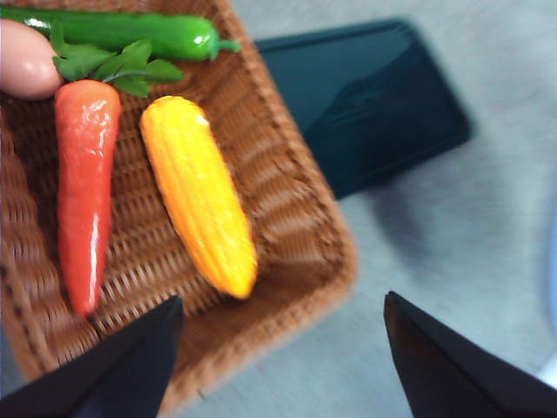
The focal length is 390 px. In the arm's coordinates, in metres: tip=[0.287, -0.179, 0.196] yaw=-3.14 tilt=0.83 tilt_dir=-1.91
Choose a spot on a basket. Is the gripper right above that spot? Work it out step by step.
Basket: at (297, 252)
Where the gripper would land: (214, 339)
Gap right in the picture ≈ 0.060 m
Gap up in the picture ≈ 0.063 m
Picture right, in the arm's axes = (cos(yaw), sin(yaw)) = (cos(-3.14), sin(-3.14)) = (-1.000, -0.002)
Picture up, in the arm's axes = (-sin(yaw), cos(yaw)) = (0.002, -1.000)
Move = gap right × picture right + gap up × picture up = 0.060 × (-1.000, -0.002) + 0.063 × (0.002, -1.000) = (-0.060, -0.063) m
Goal = tip + move = (0.287, -0.179) + (-0.060, -0.063) = (0.227, -0.242) m
Length of the move = √((-0.060)² + (-0.063)²) = 0.087 m
Lined up (within 0.02 m)? 0.087 ≥ 0.02, so no
